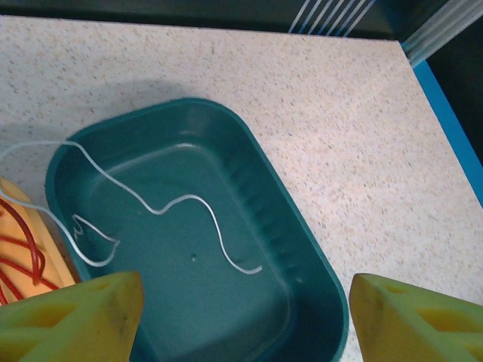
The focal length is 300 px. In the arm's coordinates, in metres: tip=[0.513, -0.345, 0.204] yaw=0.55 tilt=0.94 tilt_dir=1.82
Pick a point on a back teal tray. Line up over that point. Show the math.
Back teal tray: pixel (227, 317)
Going straight down, the gripper lands at: (165, 300)
Offset right in the picture ~ 0.056 m
Offset up in the picture ~ -0.013 m
Picture right, in the arm's axes = (cos(yaw), sin(yaw)) = (cos(0.55), sin(0.55)) = (0.853, 0.523)
Picture up, in the arm's axes = (-sin(yaw), cos(yaw)) = (-0.523, 0.853)
Move = offset right * picture right + offset up * picture up = 0.056 * (0.853, 0.523) + (-0.013) * (-0.523, 0.853) = (0.055, 0.018) m
Goal = tip + move = (0.513, -0.345) + (0.055, 0.018) = (0.568, -0.327) m
Length of the move = sqrt(0.055**2 + 0.018**2) = 0.058 m
Lined up before moving (within 0.02 m)? 0.058 >= 0.02, so no
